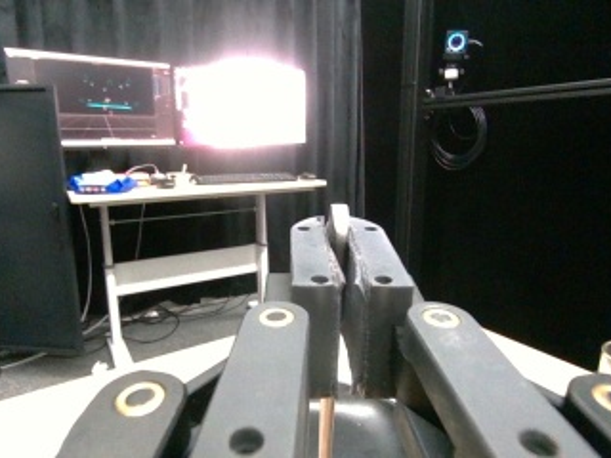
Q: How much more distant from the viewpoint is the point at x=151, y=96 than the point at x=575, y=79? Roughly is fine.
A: approx. 0.5 m
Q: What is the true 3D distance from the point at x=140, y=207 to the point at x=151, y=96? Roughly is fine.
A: approx. 0.5 m
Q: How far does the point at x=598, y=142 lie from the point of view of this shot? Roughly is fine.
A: approx. 1.2 m
